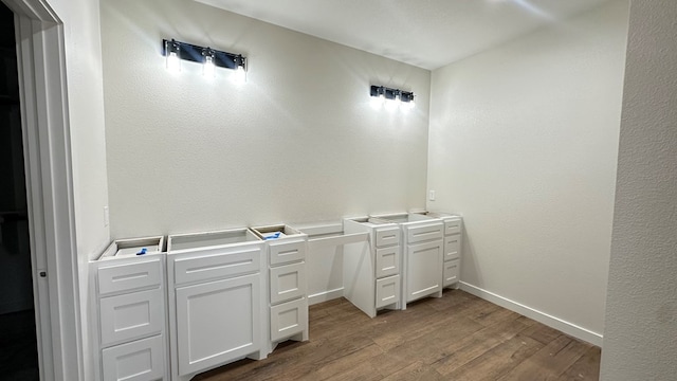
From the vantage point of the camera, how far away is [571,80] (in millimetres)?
2238

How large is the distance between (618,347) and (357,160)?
242 cm

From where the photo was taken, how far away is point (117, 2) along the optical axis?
1868 mm

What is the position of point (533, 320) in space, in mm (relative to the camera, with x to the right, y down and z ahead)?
(1845, 1225, 2543)

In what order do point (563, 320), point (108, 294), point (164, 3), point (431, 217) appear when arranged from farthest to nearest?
point (431, 217), point (563, 320), point (164, 3), point (108, 294)

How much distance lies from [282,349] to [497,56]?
3386 mm

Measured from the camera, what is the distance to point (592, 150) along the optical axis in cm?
214

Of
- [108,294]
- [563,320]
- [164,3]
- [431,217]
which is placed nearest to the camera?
[108,294]

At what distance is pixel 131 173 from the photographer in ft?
6.45

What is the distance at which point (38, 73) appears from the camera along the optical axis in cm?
112

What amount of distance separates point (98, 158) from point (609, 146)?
3.60 metres

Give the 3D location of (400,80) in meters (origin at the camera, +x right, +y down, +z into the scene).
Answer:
(0.74, -1.31, 3.22)

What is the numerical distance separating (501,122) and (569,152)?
662 millimetres

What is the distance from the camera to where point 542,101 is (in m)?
2.43

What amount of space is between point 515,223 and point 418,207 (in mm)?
1115

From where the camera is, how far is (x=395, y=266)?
105 inches

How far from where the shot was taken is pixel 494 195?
282 centimetres

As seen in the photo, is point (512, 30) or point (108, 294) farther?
point (512, 30)

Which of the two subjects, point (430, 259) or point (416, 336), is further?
point (430, 259)

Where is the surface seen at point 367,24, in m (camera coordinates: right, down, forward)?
(0.26, -1.48, 2.41)

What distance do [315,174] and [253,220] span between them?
759mm

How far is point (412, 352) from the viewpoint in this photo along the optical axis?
2.07m

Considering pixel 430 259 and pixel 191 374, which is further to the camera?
pixel 430 259
